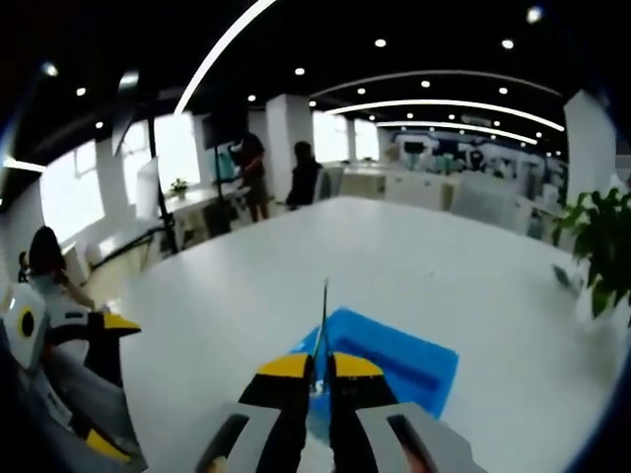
1. Does pixel column 267, row 324 appear closer to the camera than pixel column 377, row 78 in this picture? Yes or no?
Yes.
2. Who is nearer to the camera, pixel column 269, row 270 or pixel column 334, row 357?
Pixel column 334, row 357.
3. I'd like the distance from the camera to pixel column 208, row 313.
34.5cm.
4. Can you measure pixel column 426, row 393 to pixel column 267, row 324?
25.9cm.
5. Distance from pixel column 269, row 270 to pixel column 377, row 78?
388.7cm.
6. How far do you reckon pixel column 208, row 313 is from pixel column 334, row 357?
33.6cm.
7. What's the range from the camera to pixel column 426, row 393?
18.2cm.
8. Where along the depth axis is pixel column 229, row 209, counting from the camera?
200.3cm.
